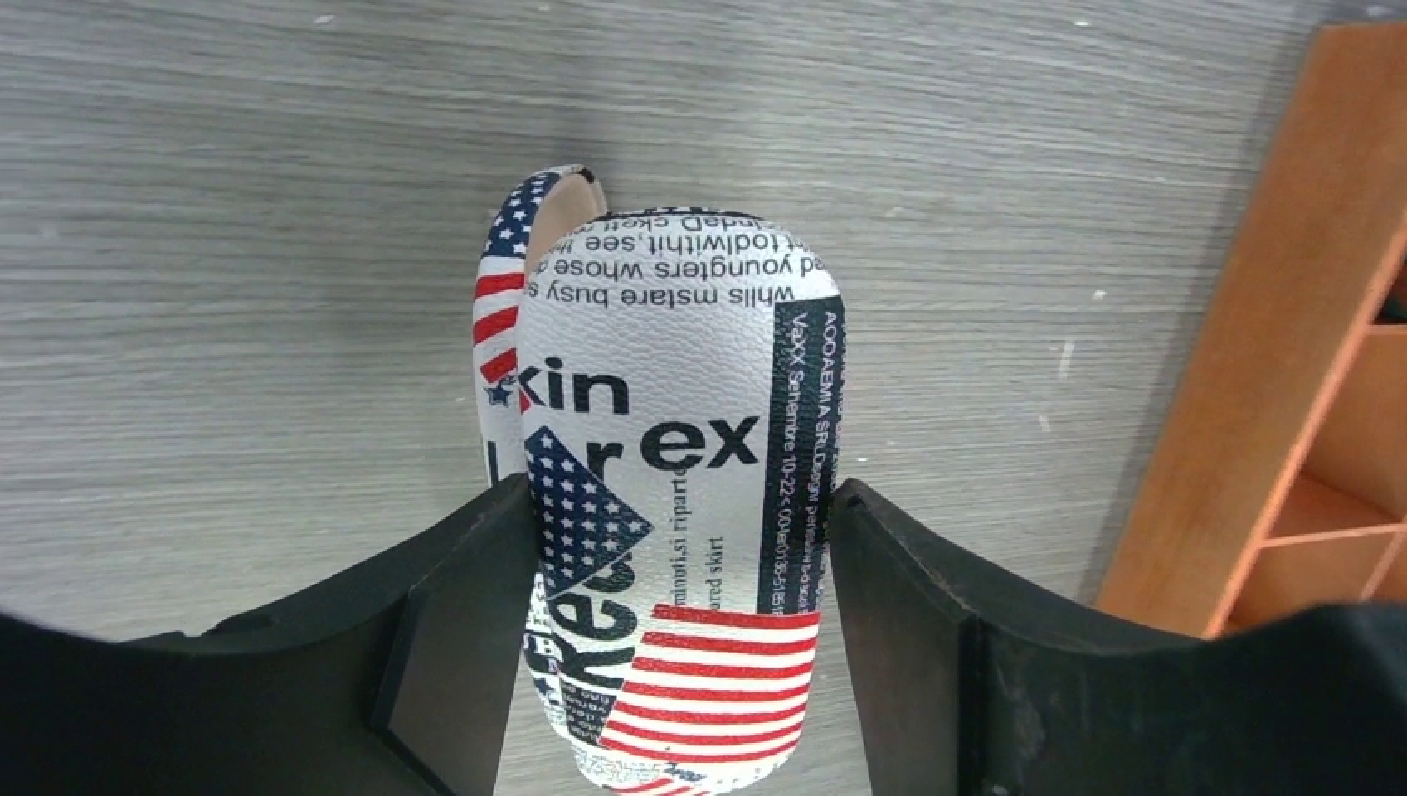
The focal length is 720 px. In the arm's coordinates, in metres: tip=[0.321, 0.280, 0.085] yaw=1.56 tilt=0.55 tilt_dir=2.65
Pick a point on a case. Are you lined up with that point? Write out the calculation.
Case: pixel (681, 365)
Where the gripper would land: (680, 493)
Error right in the picture: about -0.004 m
Error up in the picture: about 0.033 m
Picture right, in the arm's axes = (cos(yaw), sin(yaw)) = (cos(1.56), sin(1.56)) = (0.011, 1.000)
Picture up, in the arm's axes = (-sin(yaw), cos(yaw)) = (-1.000, 0.011)
Move = error right * picture right + error up * picture up = -0.004 * (0.011, 1.000) + 0.033 * (-1.000, 0.011) = (-0.033, -0.004) m
Goal = tip + move = (0.321, 0.280) + (-0.033, -0.004) = (0.288, 0.276) m
Distance to move = sqrt((-0.033)^2 + (-0.004)^2) = 0.033 m
Lined up (within 0.02 m)? 0.033 >= 0.02, so no
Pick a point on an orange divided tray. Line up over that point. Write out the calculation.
Orange divided tray: pixel (1278, 382)
Where the gripper would land: (680, 493)
Error right in the picture: about 0.228 m
Error up in the picture: about -0.013 m, after correcting for the viewing angle (in raw pixels, the point is above the landing spot)
Picture right, in the arm's axes = (cos(yaw), sin(yaw)) = (cos(1.56), sin(1.56)) = (0.011, 1.000)
Picture up, in the arm's axes = (-sin(yaw), cos(yaw)) = (-1.000, 0.011)
Move = error right * picture right + error up * picture up = 0.228 * (0.011, 1.000) + (-0.013) * (-1.000, 0.011) = (0.016, 0.228) m
Goal = tip + move = (0.321, 0.280) + (0.016, 0.228) = (0.337, 0.508) m
Distance to move = sqrt(0.016^2 + 0.228^2) = 0.229 m
Lined up before the move (within 0.02 m)? 0.229 >= 0.02, so no
